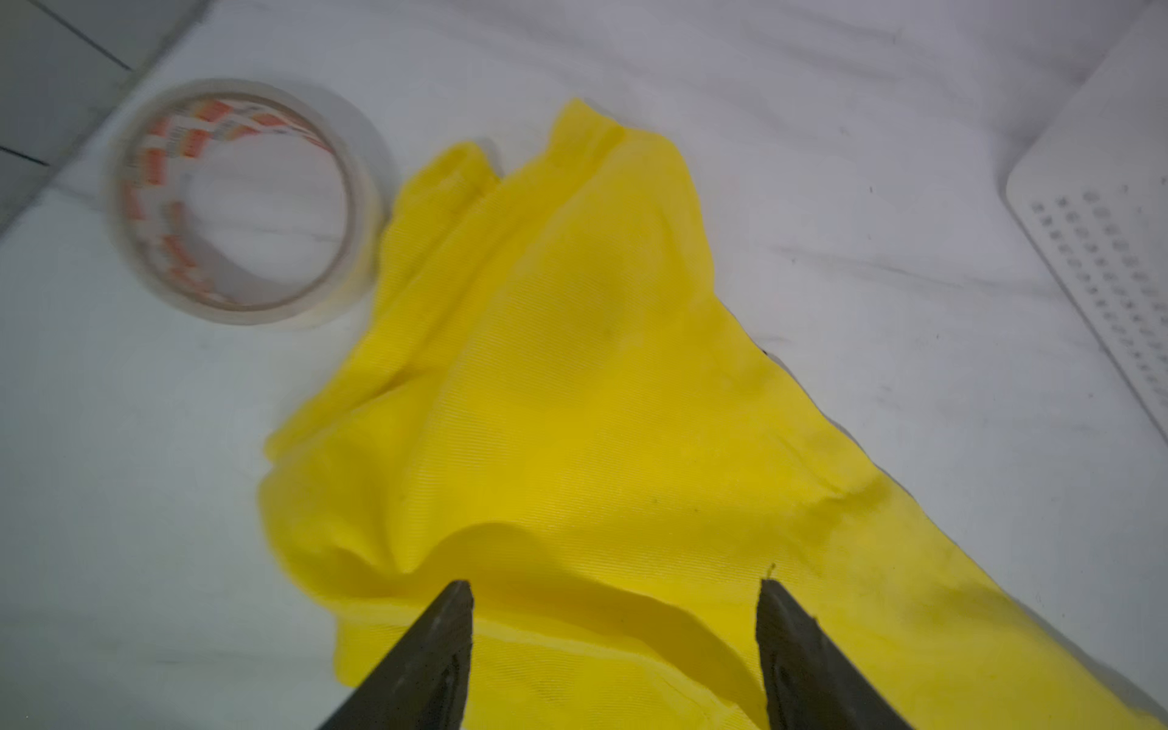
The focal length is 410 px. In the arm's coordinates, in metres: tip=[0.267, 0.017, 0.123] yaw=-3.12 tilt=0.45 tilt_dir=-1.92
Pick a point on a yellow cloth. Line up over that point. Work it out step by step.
Yellow cloth: at (557, 439)
Where the gripper would land: (550, 464)
Gap right in the picture ≈ 0.003 m
Gap up in the picture ≈ 0.012 m
Picture right, in the arm's axes = (cos(yaw), sin(yaw)) = (cos(-3.12), sin(-3.12)) = (-1.000, -0.022)
Picture up, in the arm's axes = (-sin(yaw), cos(yaw)) = (0.022, -1.000)
Move = gap right · picture right + gap up · picture up = 0.003 · (-1.000, -0.022) + 0.012 · (0.022, -1.000) = (-0.003, -0.012) m
Target = tip + move = (0.267, 0.017) + (-0.003, -0.012) = (0.264, 0.005) m
Distance to move = √((-0.003)² + (-0.012)²) = 0.012 m
Lined up to begin with (within 0.02 m)? 0.012 < 0.02, so yes
